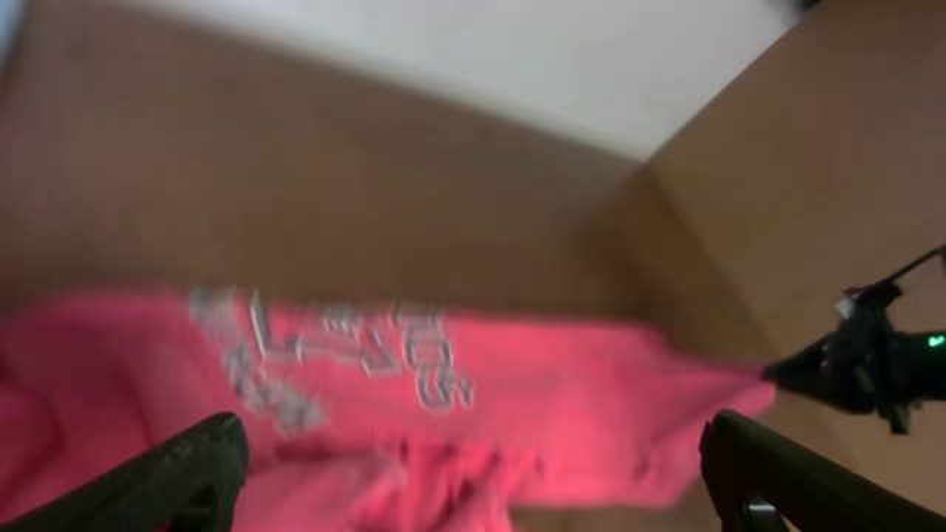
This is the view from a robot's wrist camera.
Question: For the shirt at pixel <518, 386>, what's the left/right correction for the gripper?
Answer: 3.5cm right

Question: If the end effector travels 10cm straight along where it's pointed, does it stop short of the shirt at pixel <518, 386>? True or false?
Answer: True

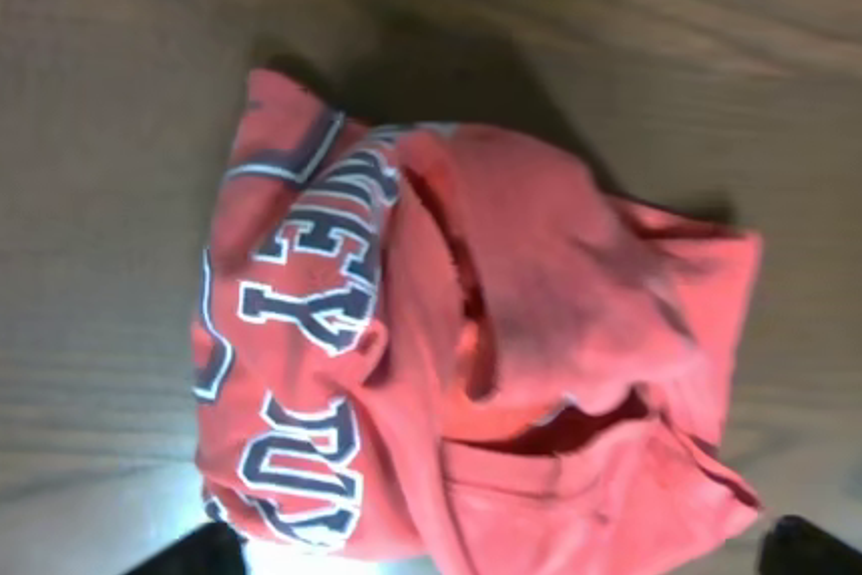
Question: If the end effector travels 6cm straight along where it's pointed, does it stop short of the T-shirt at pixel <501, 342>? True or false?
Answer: True

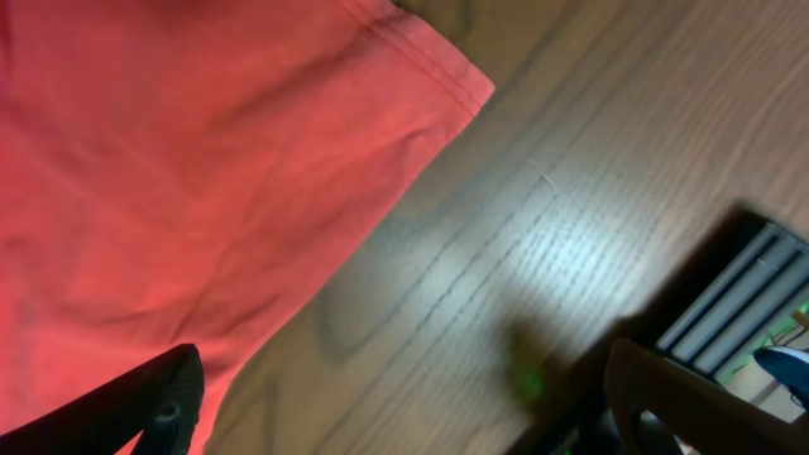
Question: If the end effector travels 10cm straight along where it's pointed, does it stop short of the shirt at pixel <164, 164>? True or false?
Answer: True

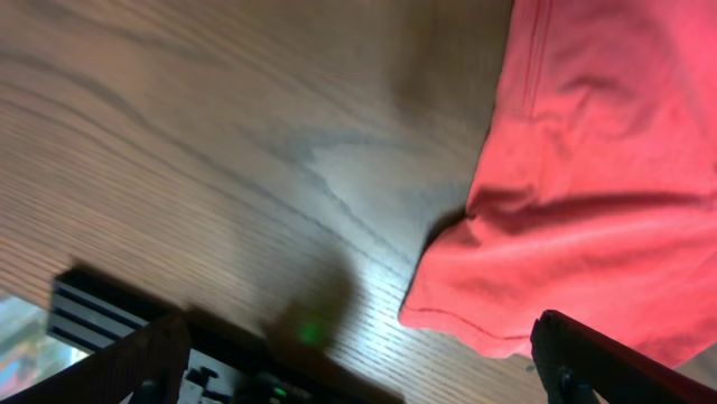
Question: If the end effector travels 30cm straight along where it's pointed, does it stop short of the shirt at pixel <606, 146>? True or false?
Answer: False

